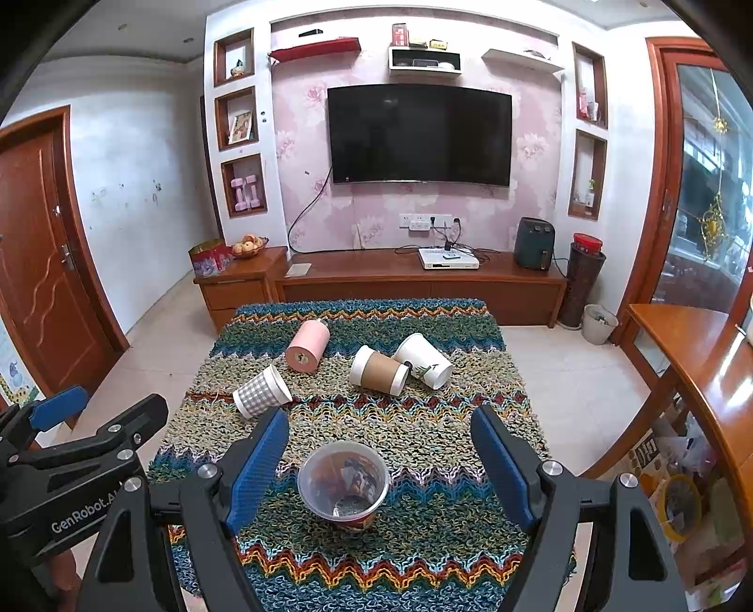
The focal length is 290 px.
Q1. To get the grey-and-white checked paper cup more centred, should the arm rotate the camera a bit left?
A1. yes

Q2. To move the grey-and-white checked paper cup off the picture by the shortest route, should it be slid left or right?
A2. left

